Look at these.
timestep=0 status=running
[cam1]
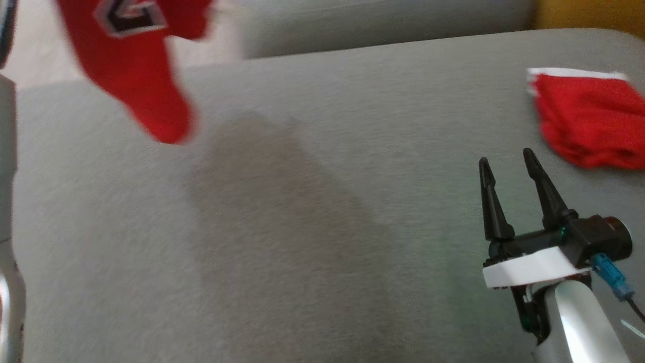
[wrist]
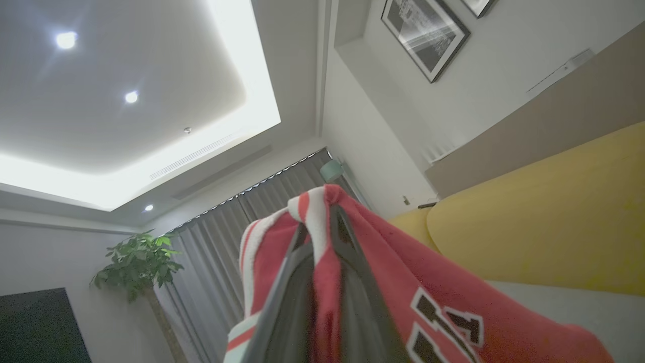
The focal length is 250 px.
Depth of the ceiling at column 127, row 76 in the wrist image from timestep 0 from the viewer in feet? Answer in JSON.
{"answer_ft": 5.8}

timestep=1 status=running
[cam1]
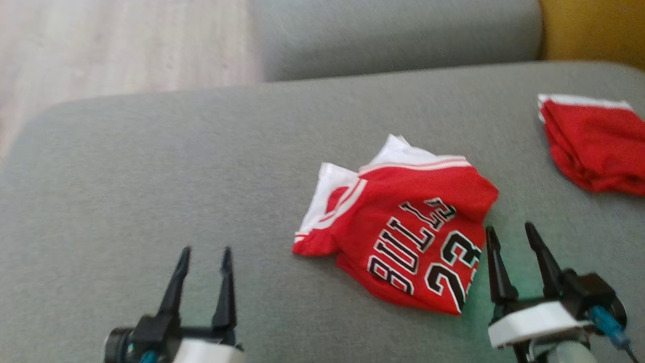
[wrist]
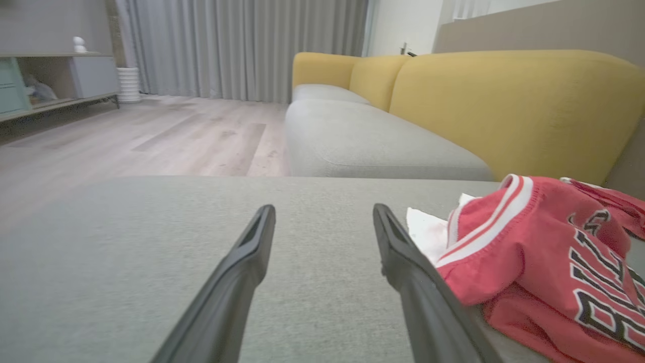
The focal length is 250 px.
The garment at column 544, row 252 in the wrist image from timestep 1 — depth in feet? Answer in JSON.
{"answer_ft": 0.6}

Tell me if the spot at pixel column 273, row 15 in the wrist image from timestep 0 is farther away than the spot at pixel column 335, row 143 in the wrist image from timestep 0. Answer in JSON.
{"answer": false}

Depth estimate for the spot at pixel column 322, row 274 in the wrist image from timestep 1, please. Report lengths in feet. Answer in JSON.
{"answer_ft": 0.7}

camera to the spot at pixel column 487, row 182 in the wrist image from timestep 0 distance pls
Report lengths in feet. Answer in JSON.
{"answer_ft": 3.5}

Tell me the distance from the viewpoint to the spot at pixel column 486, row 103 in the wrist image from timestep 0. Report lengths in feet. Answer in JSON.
{"answer_ft": 4.5}

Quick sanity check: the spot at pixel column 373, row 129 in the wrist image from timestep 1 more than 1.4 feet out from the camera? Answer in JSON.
{"answer": true}

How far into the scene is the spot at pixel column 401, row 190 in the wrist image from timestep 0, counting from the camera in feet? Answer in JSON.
{"answer_ft": 7.5}

